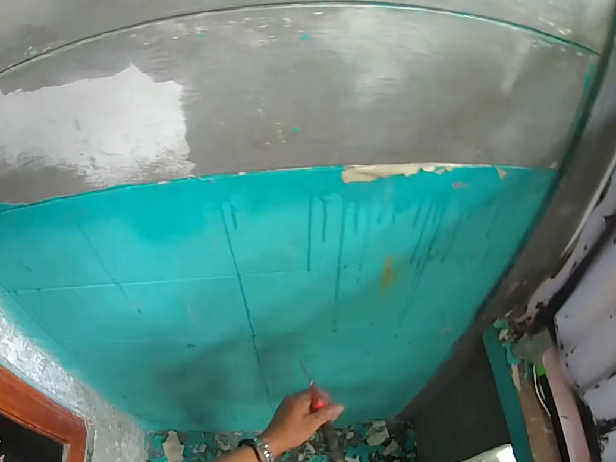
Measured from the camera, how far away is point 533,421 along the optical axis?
1.856ft

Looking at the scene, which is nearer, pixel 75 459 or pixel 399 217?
pixel 399 217

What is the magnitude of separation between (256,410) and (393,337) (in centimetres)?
62.3

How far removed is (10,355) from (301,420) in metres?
0.683

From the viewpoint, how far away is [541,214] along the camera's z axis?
0.529m

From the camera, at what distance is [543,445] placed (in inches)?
20.41

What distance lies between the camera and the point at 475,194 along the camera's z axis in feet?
1.634

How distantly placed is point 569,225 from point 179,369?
936 mm

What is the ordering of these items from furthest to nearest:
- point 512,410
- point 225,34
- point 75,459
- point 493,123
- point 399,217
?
point 75,459
point 512,410
point 399,217
point 493,123
point 225,34

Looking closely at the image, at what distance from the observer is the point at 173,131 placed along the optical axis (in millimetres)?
381

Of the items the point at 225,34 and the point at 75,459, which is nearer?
the point at 225,34

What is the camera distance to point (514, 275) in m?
0.640

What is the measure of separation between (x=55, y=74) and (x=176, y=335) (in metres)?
0.578

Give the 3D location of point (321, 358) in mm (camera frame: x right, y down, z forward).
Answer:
(35, 307, 849)

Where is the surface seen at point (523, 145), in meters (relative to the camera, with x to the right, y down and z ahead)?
(0.296, -0.124, 0.433)

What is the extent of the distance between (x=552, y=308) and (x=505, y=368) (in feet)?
0.546

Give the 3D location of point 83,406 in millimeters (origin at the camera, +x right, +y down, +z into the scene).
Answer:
(-687, 523, 865)

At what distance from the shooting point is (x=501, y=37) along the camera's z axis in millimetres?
324

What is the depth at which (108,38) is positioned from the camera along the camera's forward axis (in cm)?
28.6

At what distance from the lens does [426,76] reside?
36.4cm

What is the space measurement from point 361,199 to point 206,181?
0.204m

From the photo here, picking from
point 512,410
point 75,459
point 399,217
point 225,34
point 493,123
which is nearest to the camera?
point 225,34
